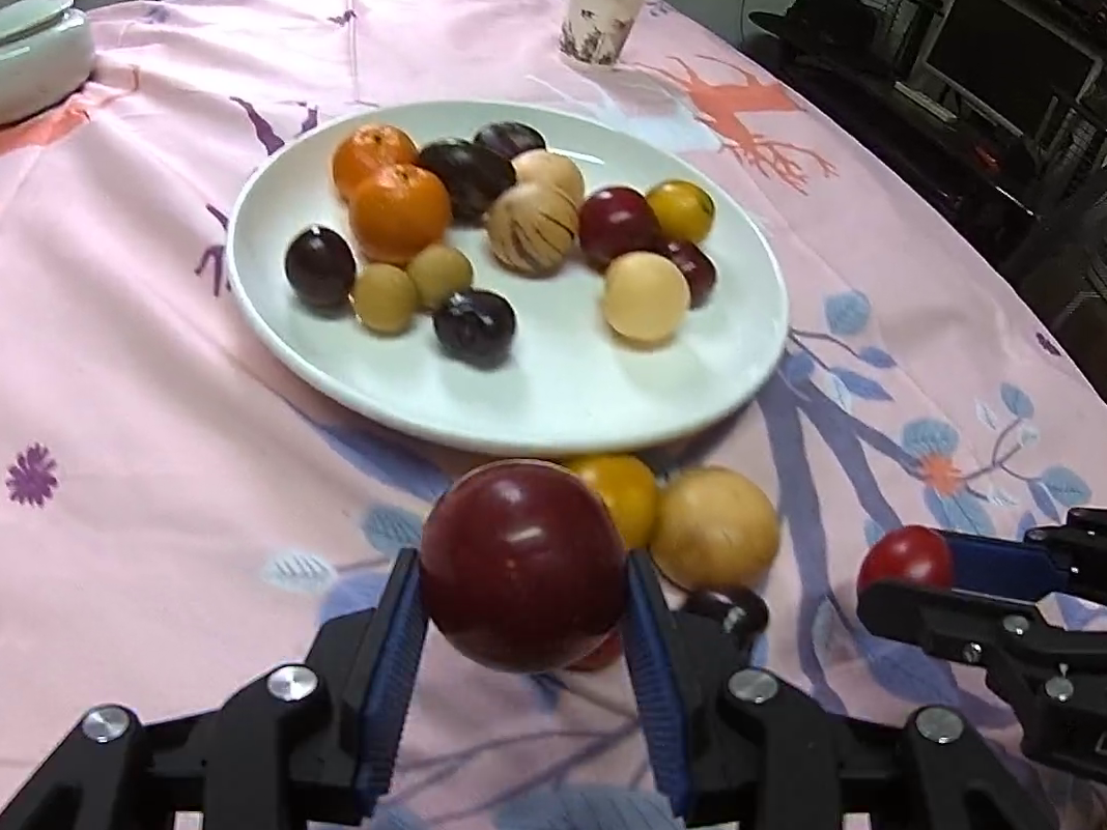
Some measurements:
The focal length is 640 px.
Which object lies further away from the lens, the bright red round tomato at 914,555 or the dark red round plum at 522,550?
bright red round tomato
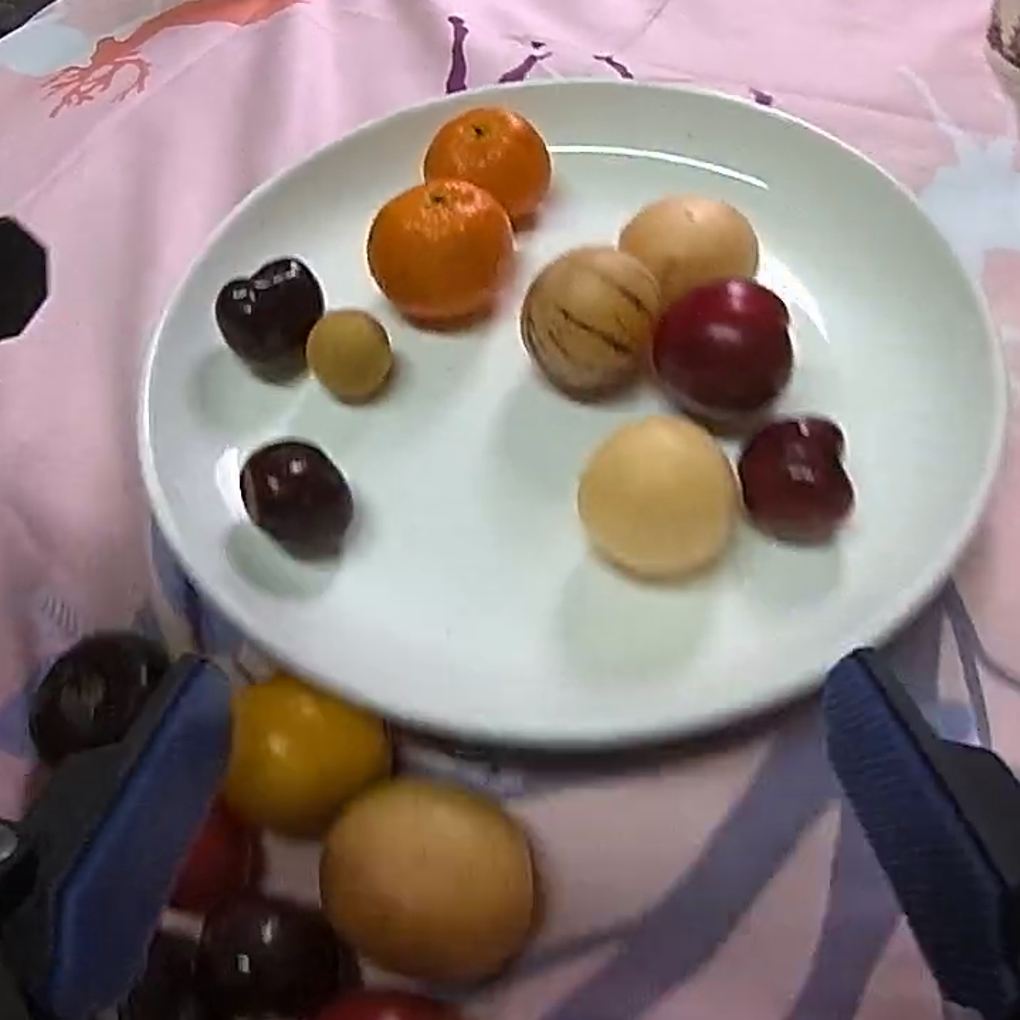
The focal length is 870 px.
Which object lies further away from the lens, the yellow tomato at 305,749 or the white oval plate?
white oval plate
